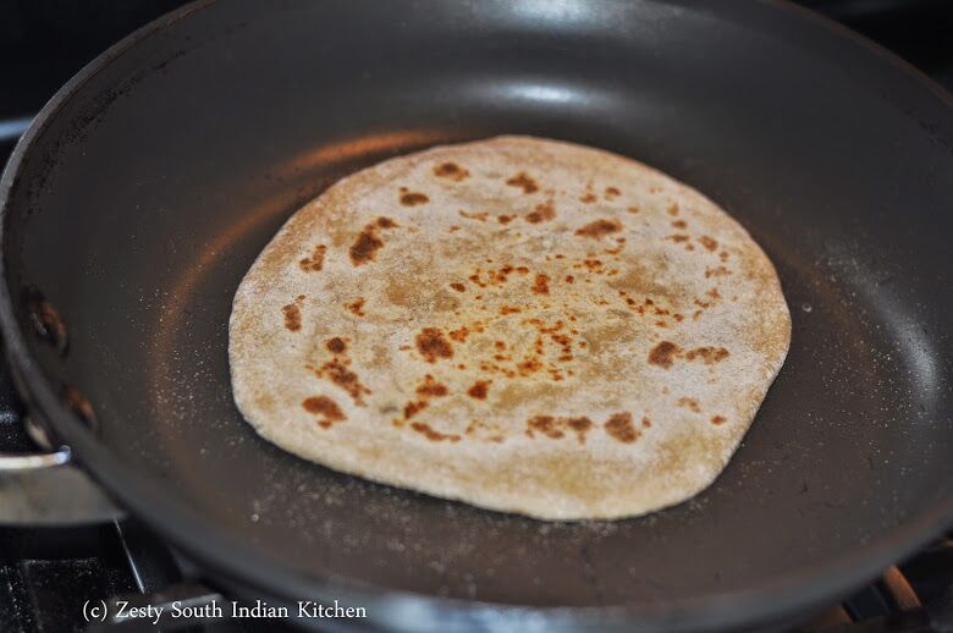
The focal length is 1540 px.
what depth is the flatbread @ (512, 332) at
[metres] 0.474 metres.
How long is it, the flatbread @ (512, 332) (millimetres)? 170 millimetres.
